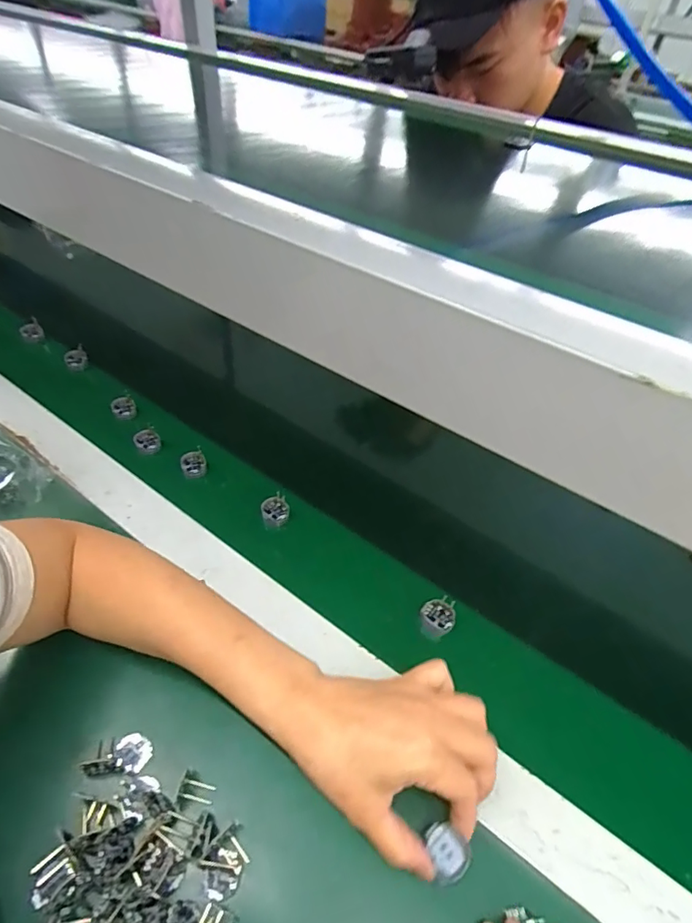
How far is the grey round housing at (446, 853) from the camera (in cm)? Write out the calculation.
Edges: (439, 821), (457, 881)
True size ≈ 3.9 cm
Apparent size = sqrt((457 - 439)^2 + (881 - 821)^2) = 63 px
Focal length ≈ 490 px
Distance = focal length * true size / apparent size = 490 * 3.9 / 63 = 30.3 cm
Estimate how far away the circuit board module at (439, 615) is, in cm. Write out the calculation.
Edges: (436, 598), (436, 640)
True size ≈ 3.8 cm
Apparent size = 640 - 598 = 42 px
Distance = focal length * true size / apparent size = 490 * 3.8 / 42 = 44.3 cm
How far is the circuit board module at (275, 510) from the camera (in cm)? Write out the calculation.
Edges: (277, 493), (277, 527)
True size ≈ 3.5 cm
Apparent size = 527 - 493 = 34 px
Distance = focal length * true size / apparent size = 490 * 3.5 / 34 = 50.4 cm
